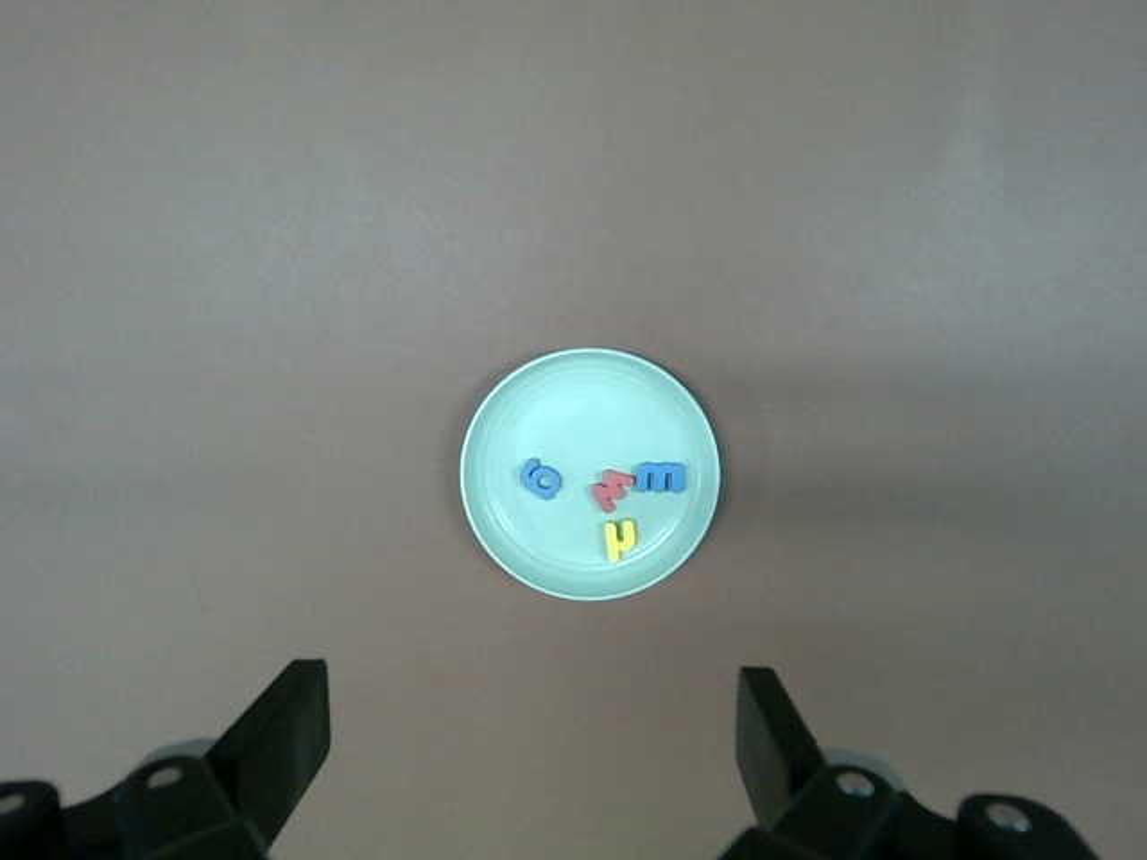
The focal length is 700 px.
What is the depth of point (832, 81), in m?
0.506
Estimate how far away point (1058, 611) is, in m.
0.577
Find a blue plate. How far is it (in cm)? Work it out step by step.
Pixel: (579, 412)
Opposite edges: (461, 474), (719, 474)
Size in pixels = 719 - 461 = 258 px
Actual size ≈ 19.9 cm
Distance from the camera = focal length × actual size / size in pixels = 700 × 19.9 / 258 = 54.0 cm
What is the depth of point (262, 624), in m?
0.587
